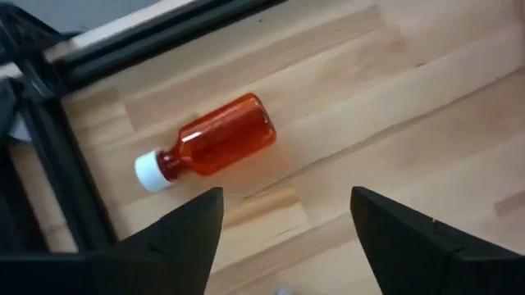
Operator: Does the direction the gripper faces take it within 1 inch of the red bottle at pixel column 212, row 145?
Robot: No.
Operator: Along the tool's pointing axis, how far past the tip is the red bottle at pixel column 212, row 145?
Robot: I'd say 9.1 centimetres.
